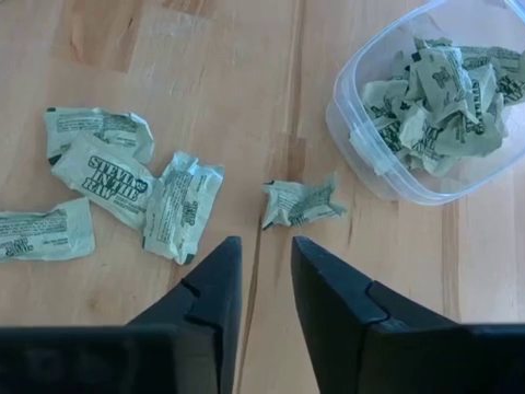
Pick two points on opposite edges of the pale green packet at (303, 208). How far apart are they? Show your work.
Physical span: about 2.2 cm
Edge pixels: (300, 184), (305, 223)
Span in pixels = sqrt((305 - 300)^2 + (223 - 184)^2) = 39 px
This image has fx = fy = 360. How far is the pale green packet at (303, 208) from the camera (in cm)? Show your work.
Distance from the camera = focal length * physical span / span in pixels = 360 * 2.2 / 39 = 20.3 cm
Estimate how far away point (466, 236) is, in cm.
22.6
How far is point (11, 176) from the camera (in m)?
0.178
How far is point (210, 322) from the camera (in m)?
0.059
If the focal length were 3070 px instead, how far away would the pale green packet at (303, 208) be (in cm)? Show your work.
Distance from the camera = focal length * physical span / span in pixels = 3070 * 2.2 / 39 = 173.2 cm
